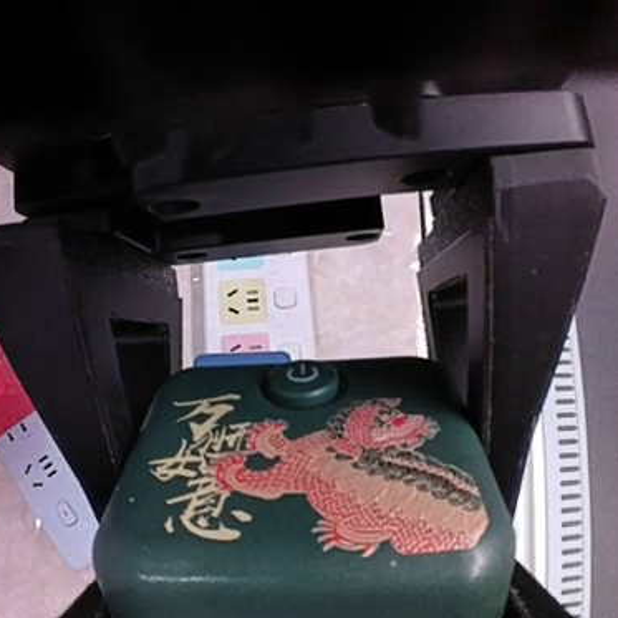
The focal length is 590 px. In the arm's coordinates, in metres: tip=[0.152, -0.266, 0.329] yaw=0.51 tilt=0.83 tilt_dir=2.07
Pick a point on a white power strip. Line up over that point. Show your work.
White power strip: pixel (40, 473)
Spot straight below the gripper: (305, 582)
Error right in the picture ≈ -0.182 m
Error up in the picture ≈ 0.035 m
Picture right, in the arm's axes = (cos(yaw), sin(yaw)) = (cos(0.51), sin(0.51)) = (0.873, 0.488)
Picture up, in the arm's axes = (-sin(yaw), cos(yaw)) = (-0.488, 0.873)
Move = error right × picture right + error up × picture up = -0.182 × (0.873, 0.488) + 0.035 × (-0.488, 0.873) = (-0.176, -0.058) m
Target = tip + move = (0.152, -0.266) + (-0.176, -0.058) = (-0.024, -0.324) m
Length of the move = √((-0.176)² + (-0.058)²) = 0.185 m
Already lined up (within 0.02 m)? 0.185 ≥ 0.02, so no
